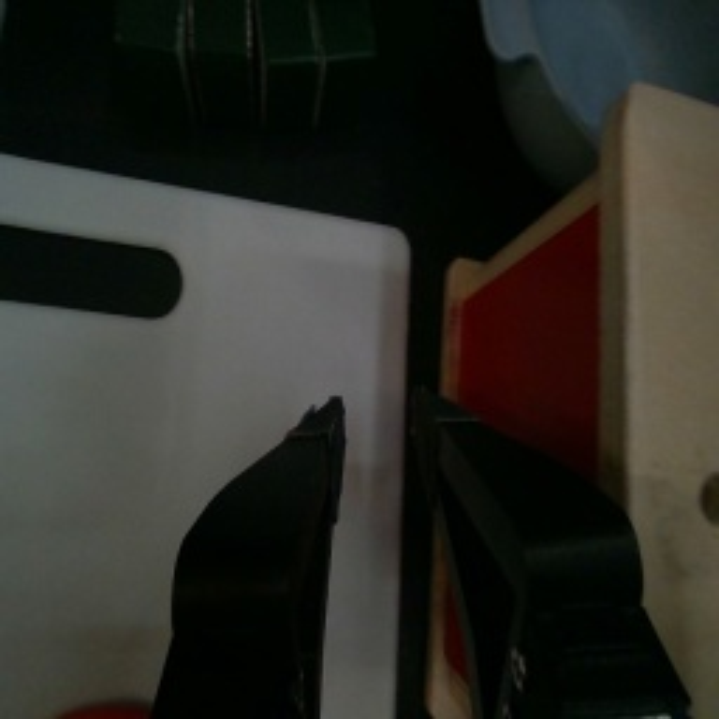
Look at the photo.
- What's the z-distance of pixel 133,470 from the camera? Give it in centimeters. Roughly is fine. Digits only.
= 19
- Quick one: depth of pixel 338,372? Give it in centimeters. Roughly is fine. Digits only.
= 21
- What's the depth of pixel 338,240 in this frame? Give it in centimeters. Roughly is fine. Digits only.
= 22
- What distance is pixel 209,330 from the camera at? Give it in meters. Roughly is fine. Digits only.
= 0.20
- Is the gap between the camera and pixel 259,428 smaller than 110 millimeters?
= no
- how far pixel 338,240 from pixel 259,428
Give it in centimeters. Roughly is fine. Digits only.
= 8
